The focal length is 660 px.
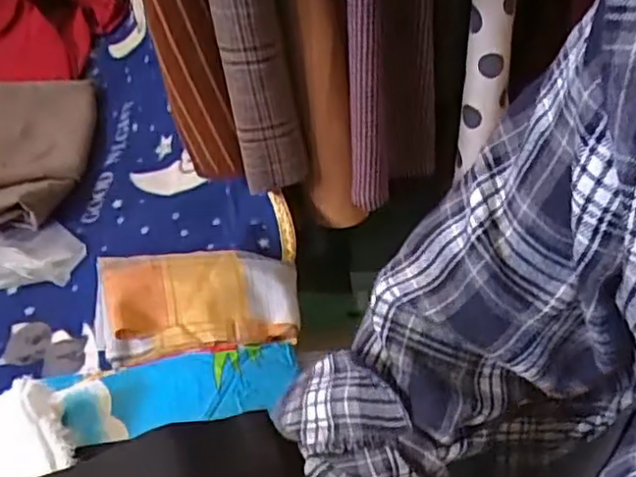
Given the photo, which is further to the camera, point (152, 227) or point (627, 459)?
point (152, 227)

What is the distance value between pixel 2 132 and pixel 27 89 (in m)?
0.083

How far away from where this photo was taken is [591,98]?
238 mm

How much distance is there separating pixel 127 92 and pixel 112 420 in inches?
20.83

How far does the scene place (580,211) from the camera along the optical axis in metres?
0.257

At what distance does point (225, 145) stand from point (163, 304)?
0.558ft

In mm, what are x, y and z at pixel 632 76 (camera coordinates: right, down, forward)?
(105, -54, 218)

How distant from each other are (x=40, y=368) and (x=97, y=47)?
58.6 centimetres

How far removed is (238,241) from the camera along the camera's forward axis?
2.339 feet

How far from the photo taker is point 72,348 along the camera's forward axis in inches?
25.16

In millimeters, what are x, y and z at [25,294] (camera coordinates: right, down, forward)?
(-299, 58, 692)

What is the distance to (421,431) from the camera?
1.109ft

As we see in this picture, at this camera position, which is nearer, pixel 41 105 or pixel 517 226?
pixel 517 226

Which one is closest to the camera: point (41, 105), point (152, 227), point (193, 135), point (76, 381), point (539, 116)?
point (539, 116)

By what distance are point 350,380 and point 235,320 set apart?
26.4cm

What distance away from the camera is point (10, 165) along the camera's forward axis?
32.26 inches

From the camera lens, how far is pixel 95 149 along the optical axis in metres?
0.887

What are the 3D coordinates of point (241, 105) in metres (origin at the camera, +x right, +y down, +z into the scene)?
(-0.071, -0.125, 0.631)

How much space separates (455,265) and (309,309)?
36.26 inches

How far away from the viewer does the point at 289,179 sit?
693 mm

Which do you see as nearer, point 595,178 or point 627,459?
point 595,178

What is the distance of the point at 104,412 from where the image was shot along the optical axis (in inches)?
21.22

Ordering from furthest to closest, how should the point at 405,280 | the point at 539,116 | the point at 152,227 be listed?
1. the point at 152,227
2. the point at 405,280
3. the point at 539,116
